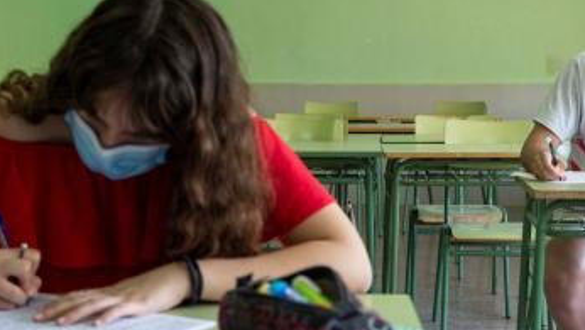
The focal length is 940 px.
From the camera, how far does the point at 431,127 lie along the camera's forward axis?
4.68 metres

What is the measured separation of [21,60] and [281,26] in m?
1.83

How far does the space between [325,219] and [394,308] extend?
0.17m

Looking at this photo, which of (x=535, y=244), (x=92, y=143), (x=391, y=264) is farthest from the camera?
(x=391, y=264)

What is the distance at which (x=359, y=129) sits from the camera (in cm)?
530

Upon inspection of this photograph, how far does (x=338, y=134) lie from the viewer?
4.09 m

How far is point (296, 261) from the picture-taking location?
119 cm

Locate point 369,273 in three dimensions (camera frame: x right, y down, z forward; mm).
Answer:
(103, 144, 1244)

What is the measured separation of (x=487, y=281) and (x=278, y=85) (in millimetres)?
2872

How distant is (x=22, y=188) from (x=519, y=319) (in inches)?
66.6

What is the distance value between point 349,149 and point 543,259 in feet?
4.40

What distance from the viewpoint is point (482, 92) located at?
6.75 m

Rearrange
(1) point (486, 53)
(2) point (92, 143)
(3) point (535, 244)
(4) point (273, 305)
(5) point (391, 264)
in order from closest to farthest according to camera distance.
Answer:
1. (4) point (273, 305)
2. (2) point (92, 143)
3. (3) point (535, 244)
4. (5) point (391, 264)
5. (1) point (486, 53)

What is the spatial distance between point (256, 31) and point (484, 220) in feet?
12.2

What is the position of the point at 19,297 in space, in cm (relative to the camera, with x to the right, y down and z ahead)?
(-33, 16, 115)

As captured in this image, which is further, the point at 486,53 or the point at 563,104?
the point at 486,53

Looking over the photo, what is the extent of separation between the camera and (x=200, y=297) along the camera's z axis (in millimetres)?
1155

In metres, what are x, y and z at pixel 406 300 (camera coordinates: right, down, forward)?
(0.15, 0.17, 1.19)

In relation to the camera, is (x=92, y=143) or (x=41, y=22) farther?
(x=41, y=22)

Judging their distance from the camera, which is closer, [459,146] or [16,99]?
[16,99]

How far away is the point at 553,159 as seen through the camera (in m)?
2.44

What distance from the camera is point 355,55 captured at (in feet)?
22.5

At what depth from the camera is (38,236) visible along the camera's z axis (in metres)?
1.25
